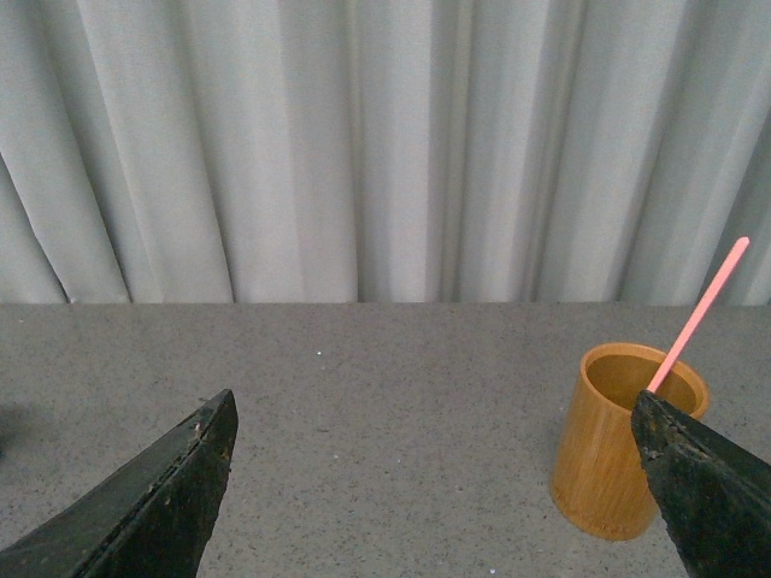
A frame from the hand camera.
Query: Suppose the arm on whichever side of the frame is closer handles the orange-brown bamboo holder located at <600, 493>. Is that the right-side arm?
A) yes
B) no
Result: A
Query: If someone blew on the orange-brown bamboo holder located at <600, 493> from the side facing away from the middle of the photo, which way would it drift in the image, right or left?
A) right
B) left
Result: B
